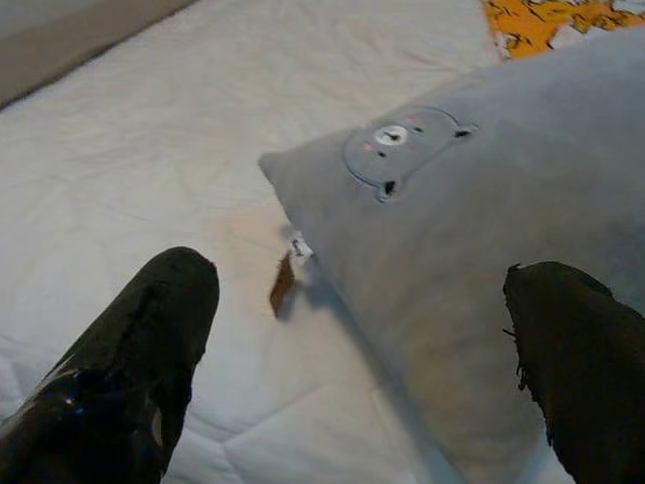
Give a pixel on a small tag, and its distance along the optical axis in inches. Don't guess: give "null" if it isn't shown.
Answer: column 283, row 280, 13.9 inches
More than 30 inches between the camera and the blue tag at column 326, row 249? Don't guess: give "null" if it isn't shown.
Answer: null
